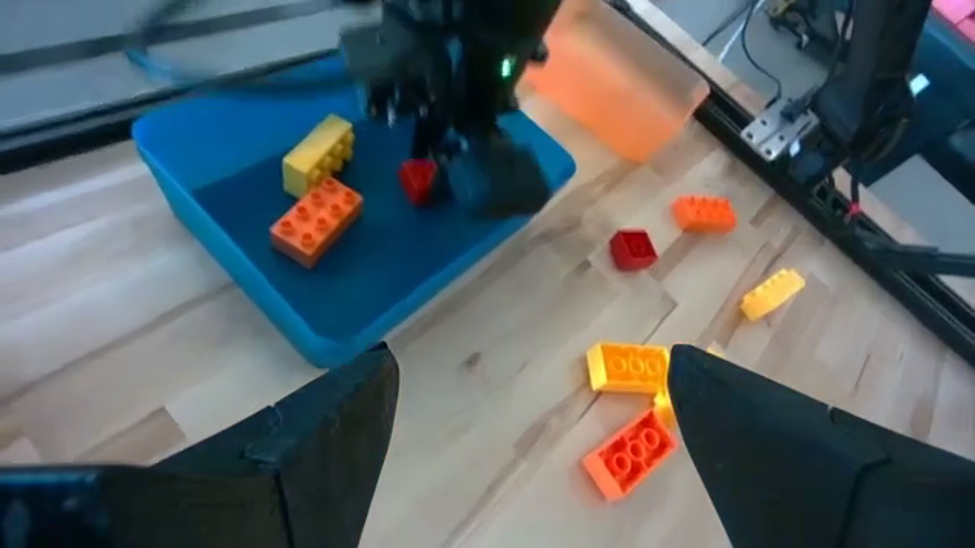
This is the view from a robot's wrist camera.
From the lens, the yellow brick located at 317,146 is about thirty-six centimetres away.
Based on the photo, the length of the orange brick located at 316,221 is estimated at seven centimetres.
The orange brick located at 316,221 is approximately four centimetres in width.
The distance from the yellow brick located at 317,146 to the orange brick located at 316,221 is six centimetres.
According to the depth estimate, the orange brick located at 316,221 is thirty-four centimetres from the camera.
